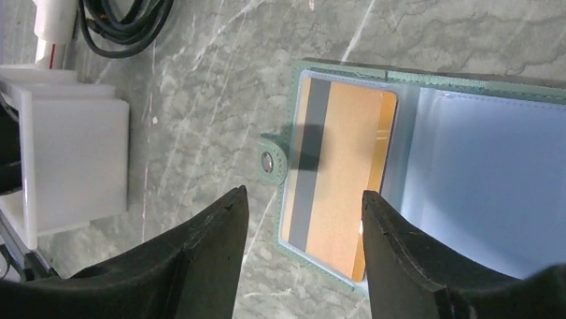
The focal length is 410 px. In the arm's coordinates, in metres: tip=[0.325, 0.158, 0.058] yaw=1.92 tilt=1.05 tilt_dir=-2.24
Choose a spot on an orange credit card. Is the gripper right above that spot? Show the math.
Orange credit card: pixel (345, 111)
Spot straight below the gripper: (378, 185)
Error right in the picture ≈ -0.010 m
Error up in the picture ≈ 0.033 m
Picture right, in the arm's axes = (cos(yaw), sin(yaw)) = (cos(1.92), sin(1.92)) = (-0.342, 0.940)
Picture up, in the arm's axes = (-sin(yaw), cos(yaw)) = (-0.940, -0.342)
Move = error right × picture right + error up × picture up = -0.010 × (-0.342, 0.940) + 0.033 × (-0.940, -0.342) = (-0.028, -0.021) m
Target = tip + move = (0.325, 0.158) + (-0.028, -0.021) = (0.297, 0.137) m
Length of the move = √((-0.028)² + (-0.021)²) = 0.035 m
Lined up (within 0.02 m)? 0.035 ≥ 0.02, so no
